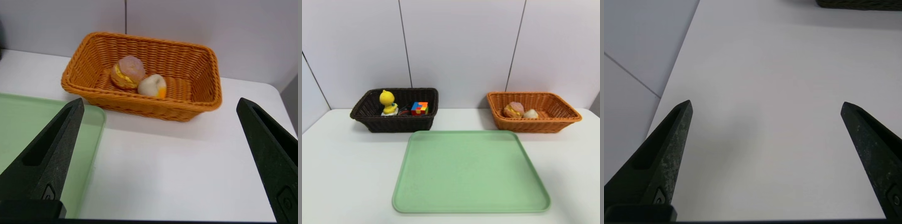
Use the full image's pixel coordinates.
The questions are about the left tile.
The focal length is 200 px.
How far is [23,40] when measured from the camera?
20.18 inches

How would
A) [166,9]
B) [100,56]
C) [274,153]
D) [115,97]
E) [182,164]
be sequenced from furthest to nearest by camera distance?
[100,56], [166,9], [182,164], [115,97], [274,153]

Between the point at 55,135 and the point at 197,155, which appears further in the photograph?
the point at 197,155

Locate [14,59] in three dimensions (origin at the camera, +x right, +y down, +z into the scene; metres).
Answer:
(-0.357, -0.138, 0.517)

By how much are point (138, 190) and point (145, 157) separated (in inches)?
2.50

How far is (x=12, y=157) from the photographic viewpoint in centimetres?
34.7

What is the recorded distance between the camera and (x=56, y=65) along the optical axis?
1.691ft

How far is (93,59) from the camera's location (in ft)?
1.51

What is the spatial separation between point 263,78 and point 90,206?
50.6 cm

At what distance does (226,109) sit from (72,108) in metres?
0.42

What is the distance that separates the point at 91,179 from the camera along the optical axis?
337 mm

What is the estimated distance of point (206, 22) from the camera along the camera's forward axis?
1.424ft

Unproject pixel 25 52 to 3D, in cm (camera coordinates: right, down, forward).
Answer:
(-33.9, -16.4, 53.9)

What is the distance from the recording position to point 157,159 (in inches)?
14.61

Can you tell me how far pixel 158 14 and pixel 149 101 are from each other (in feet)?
0.69

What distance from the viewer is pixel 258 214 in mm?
325

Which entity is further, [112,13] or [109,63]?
[109,63]
